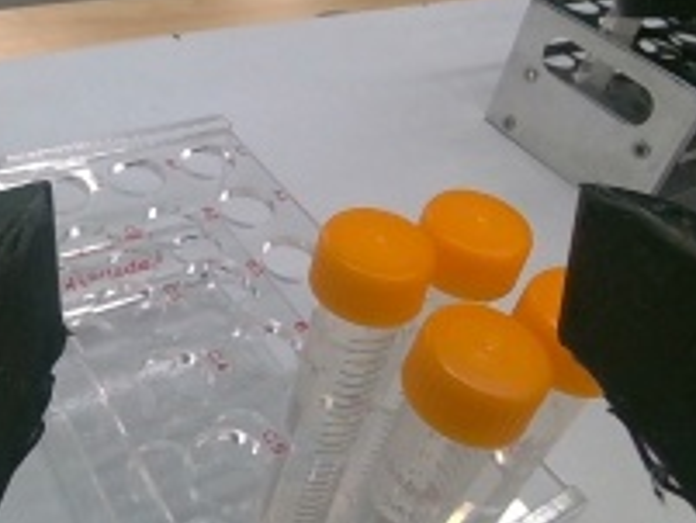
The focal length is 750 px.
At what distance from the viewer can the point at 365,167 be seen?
0.372 meters

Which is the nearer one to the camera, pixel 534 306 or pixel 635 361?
pixel 635 361

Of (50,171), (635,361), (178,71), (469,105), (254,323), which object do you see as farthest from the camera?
(469,105)

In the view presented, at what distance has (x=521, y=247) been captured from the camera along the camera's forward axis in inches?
5.63

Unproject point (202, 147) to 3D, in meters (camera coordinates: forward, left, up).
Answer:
(0.232, 0.046, 0.036)

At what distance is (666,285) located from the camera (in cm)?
8.7

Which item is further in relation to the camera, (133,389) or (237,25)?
(237,25)

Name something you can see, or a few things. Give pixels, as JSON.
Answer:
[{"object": "clear rack", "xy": [150, 258]}]

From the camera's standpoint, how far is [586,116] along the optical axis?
1.254 feet

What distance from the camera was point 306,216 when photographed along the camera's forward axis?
22.0 cm

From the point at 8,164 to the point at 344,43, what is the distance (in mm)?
304

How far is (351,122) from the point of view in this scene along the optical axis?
1.315 ft

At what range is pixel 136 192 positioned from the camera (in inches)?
8.27

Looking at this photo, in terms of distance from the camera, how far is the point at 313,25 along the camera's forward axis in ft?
1.580

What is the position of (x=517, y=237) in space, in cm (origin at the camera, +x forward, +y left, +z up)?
(14.4, -3.0, 0.5)

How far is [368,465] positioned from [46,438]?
112 mm

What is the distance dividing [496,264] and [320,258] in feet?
0.105

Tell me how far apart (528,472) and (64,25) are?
0.414m
